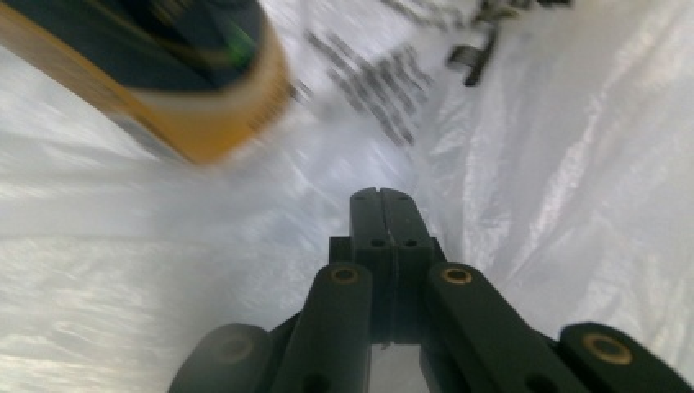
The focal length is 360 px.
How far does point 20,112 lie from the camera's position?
0.140 metres

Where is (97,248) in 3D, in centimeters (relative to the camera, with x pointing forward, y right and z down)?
(11.7, -8.3, 1.7)

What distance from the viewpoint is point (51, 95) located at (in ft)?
0.460

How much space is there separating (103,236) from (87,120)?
0.170 ft

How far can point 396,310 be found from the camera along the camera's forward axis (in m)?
0.078

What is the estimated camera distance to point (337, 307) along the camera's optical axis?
61 mm

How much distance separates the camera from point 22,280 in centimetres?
13.1

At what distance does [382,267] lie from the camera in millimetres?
78

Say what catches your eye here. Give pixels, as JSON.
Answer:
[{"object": "film", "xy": [506, 203]}, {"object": "bottle", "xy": [164, 74]}]

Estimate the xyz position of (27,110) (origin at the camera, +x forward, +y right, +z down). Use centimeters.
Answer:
(14.0, -12.6, -3.4)

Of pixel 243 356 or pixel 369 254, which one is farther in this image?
pixel 369 254

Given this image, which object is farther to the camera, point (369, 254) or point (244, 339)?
point (369, 254)

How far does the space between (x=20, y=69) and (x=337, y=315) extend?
16.8 centimetres

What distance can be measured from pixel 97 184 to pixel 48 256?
1.27 inches

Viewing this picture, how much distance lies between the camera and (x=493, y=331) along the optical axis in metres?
0.056

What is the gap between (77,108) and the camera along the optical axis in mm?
139
